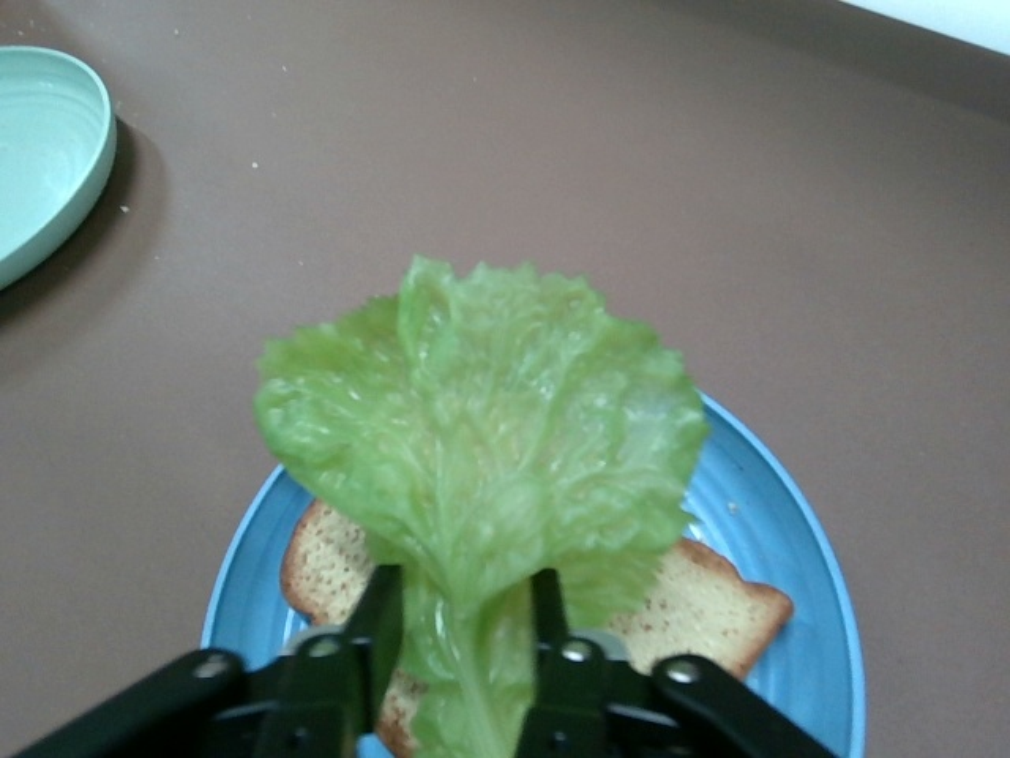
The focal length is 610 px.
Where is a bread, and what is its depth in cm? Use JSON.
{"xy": [720, 616], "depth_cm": 18.4}
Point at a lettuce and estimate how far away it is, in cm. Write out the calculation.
Position in the image: (507, 430)
Edge pixels: (370, 553), (695, 390)
Size in the image = sqrt((695 - 370)^2 + (553 - 390)^2) = 364 px
Actual size: about 9.7 cm
Depth = focal length * actual size / size in the image = 610 * 9.7 / 364 = 16.3 cm
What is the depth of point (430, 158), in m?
0.326
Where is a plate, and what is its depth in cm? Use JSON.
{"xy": [755, 517], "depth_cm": 20.2}
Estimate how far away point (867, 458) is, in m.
0.227
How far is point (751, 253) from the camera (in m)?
0.276
